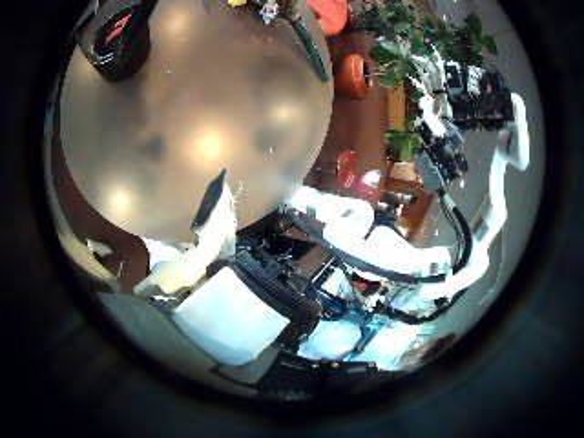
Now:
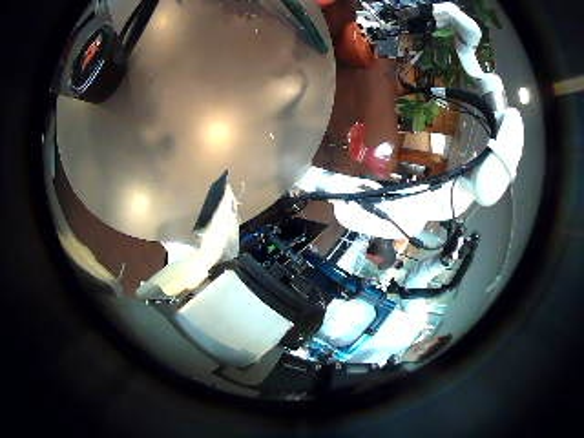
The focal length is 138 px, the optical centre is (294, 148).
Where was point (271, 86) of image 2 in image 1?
[274, 106]
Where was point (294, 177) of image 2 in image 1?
[287, 193]
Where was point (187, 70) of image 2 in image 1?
[203, 76]
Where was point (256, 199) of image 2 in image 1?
[247, 210]
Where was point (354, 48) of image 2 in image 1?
[351, 79]
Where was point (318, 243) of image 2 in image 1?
[302, 265]
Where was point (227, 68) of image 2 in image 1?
[239, 82]
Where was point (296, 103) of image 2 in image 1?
[295, 123]
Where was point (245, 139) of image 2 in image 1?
[245, 150]
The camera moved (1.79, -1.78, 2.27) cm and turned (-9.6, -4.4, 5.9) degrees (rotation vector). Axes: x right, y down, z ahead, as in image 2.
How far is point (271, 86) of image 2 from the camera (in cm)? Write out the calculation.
Match in image 1: (274, 106)
Lens distortion: small
With the camera's turn undone = (274, 106) rotated by (9.6, 4.4, -5.9) degrees = (278, 82)
Shift in x = 278 - 271 = 7 px, too small to triangulate
Estimated depth ≈ 32.4 cm
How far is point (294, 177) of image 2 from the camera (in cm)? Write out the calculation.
Match in image 1: (287, 193)
Lens distortion: small
With the camera's turn undone = (287, 193) rotated by (9.6, 4.4, -5.9) degrees = (301, 168)
Shift in y = 168 - 177 = -9 px, too small to triangulate
Estimated depth ≈ 42.2 cm
